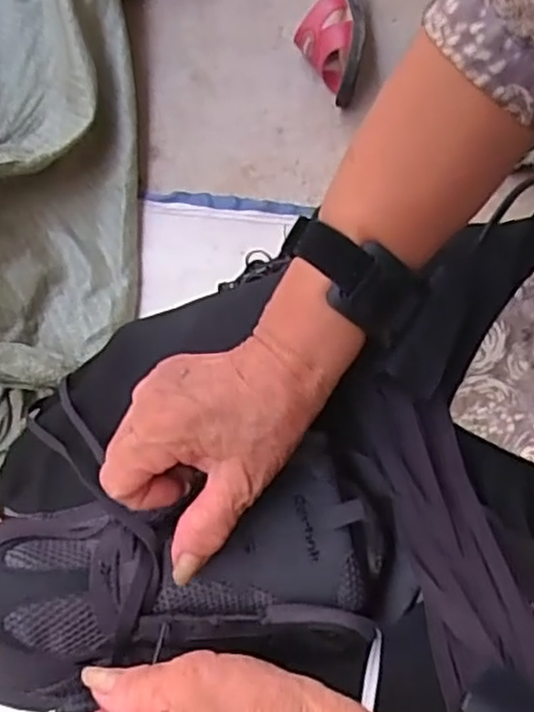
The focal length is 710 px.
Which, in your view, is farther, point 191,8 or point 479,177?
point 191,8

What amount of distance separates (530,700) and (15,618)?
9.26 inches

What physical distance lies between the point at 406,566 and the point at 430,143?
22.7 cm

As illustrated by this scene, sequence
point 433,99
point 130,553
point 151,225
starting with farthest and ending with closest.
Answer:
point 151,225
point 130,553
point 433,99

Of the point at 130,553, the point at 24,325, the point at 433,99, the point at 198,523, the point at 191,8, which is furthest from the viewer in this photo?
the point at 191,8

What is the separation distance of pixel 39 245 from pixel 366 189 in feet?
2.04

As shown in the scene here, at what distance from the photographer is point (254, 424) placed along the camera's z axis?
32.7 centimetres

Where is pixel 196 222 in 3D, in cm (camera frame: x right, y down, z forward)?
(-9.0, -17.1, 89.6)

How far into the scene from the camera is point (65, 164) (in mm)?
895

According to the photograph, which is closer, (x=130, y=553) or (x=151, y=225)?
(x=130, y=553)

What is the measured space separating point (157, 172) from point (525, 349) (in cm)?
66.7

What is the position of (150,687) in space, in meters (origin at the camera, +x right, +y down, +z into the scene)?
(-0.050, 0.140, 0.312)

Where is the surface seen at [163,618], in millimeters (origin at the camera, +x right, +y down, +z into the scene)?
(-50, 126, 352)

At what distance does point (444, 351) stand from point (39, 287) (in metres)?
0.59

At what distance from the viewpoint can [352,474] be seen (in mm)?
413

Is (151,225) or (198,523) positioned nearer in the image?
(198,523)

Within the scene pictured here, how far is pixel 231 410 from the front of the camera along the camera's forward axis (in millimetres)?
328

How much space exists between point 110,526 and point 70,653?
64 mm

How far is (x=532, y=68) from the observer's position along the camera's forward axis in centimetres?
28.9

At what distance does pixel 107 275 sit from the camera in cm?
84.2

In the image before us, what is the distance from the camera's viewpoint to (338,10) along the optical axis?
3.095 ft

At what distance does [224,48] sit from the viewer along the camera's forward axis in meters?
1.01

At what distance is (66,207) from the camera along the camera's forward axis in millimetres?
869
